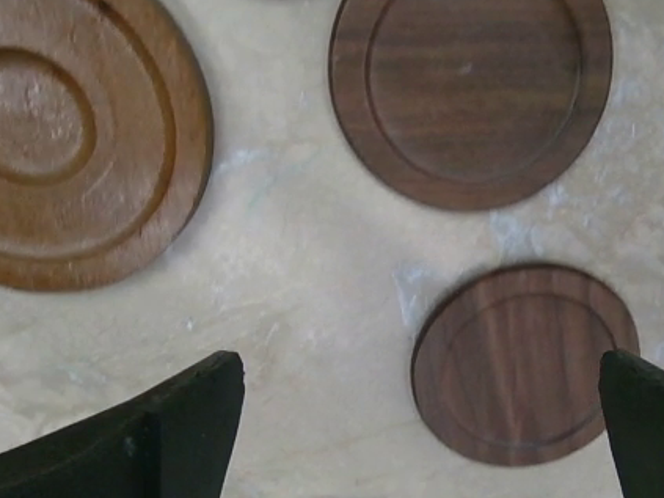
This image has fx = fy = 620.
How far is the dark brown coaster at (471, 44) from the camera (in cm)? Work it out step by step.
Physical size ≈ 8.9 cm
Edge pixels: (330, 62), (611, 62)
Size in the image = 611 − 330 = 281 px
Distance from the camera = focal length × physical size / size in the image = 620 × 8.9 / 281 = 19.6 cm
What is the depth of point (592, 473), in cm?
27.1
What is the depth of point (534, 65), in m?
0.19
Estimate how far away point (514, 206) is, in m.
0.22
